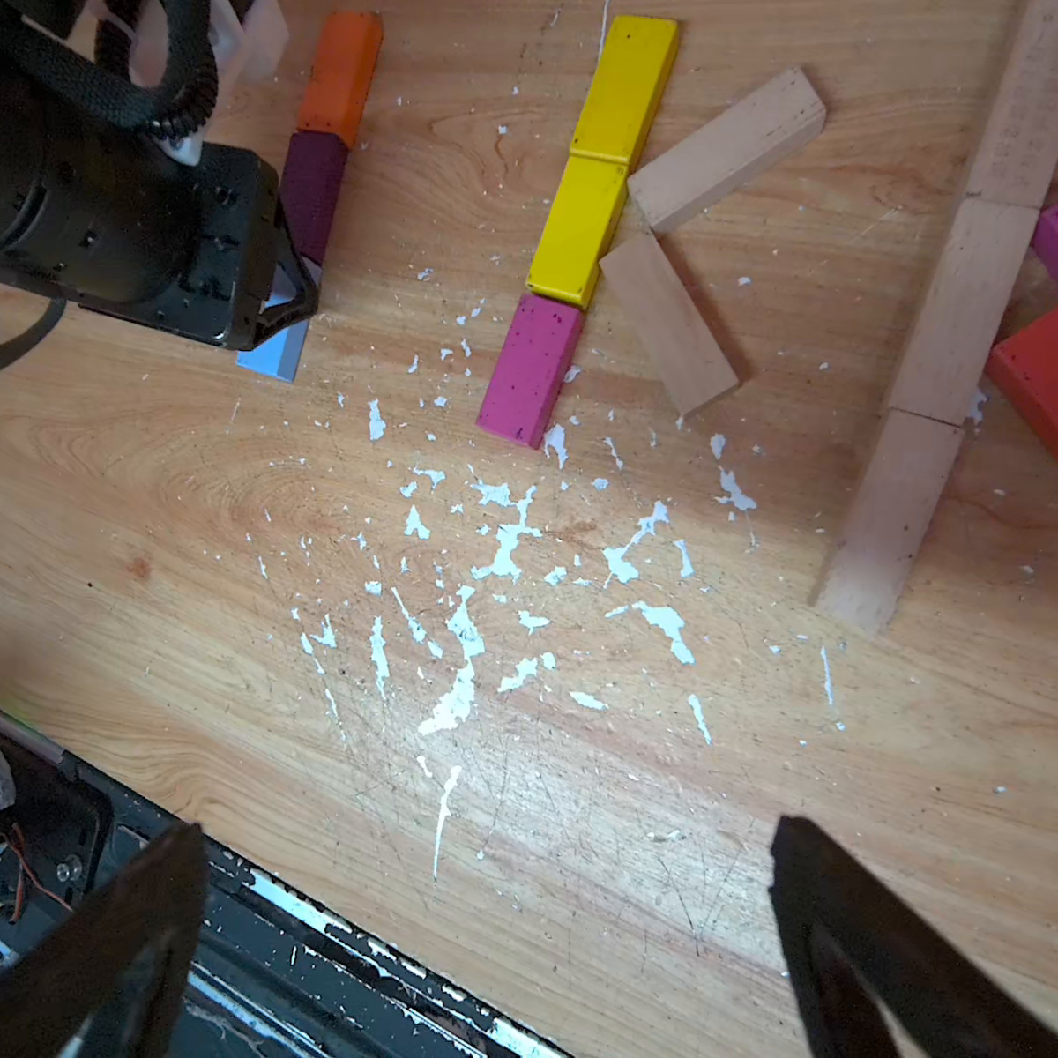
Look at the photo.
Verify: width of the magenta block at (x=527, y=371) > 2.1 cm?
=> Yes.
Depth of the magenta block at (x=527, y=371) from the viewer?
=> That's 26.9 cm.
